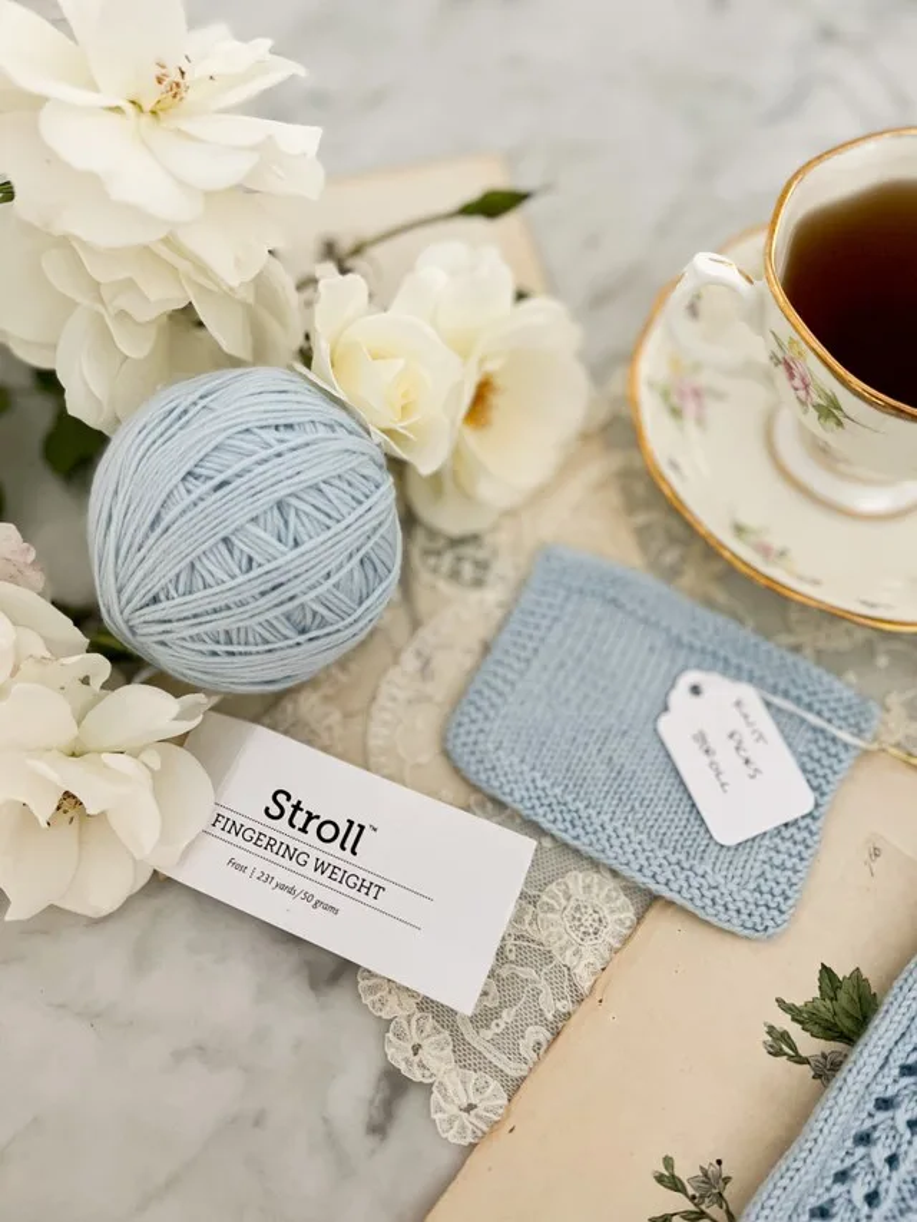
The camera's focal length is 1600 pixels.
Q1. depth of the white rose near (496, 386)
Answer in cm.
A1. 43

Q2. From the camera, how far is the ball of light blue yarn? Answer in cm.
A2. 36

Q3. Next, the distance between the knitted swatch near (613, 751) and the white rose near (496, 386). Answer in cm.
A3. 10

Q4. What's the range from the camera to the white paper tag near (354, 860)? Answer in cm.
A4. 39

Q5. how far apart the spot at (757, 939) and the ball of light blue yarn near (244, 532)
Answer in cm.
A5. 16

